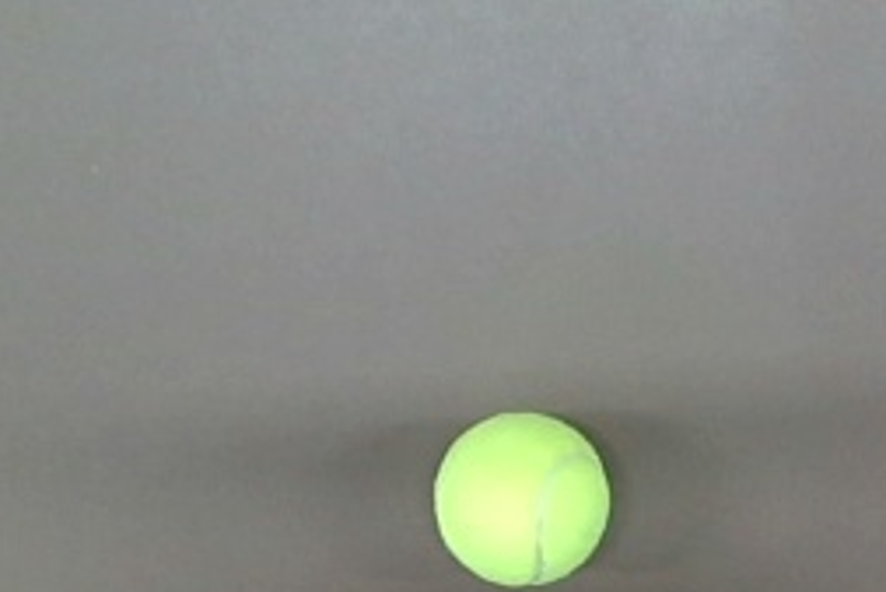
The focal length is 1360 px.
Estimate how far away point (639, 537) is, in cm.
52.7
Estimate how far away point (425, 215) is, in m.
0.500
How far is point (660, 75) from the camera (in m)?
0.489
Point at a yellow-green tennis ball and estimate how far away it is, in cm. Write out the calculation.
Position in the image: (520, 478)
Edges: (435, 500), (607, 500)
Size in pixels = 607 − 435 = 172 px
Actual size ≈ 6.1 cm
Distance = focal length × actual size ÷ size in pixels = 1360 × 6.1 ÷ 172 = 48.2 cm
